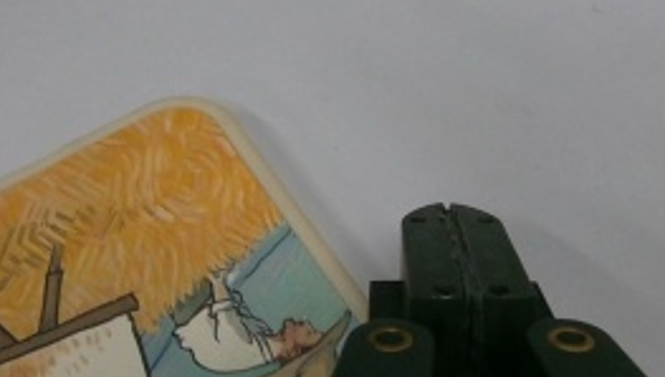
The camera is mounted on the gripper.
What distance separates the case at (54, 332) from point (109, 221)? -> roughly 2.3cm
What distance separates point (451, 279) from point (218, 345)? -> roughly 4.7cm
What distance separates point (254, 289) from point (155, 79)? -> roughly 7.3cm
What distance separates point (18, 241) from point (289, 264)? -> roughly 5.4cm
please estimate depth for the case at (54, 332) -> roughly 10.5cm
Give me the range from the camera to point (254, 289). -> roughly 10.5cm
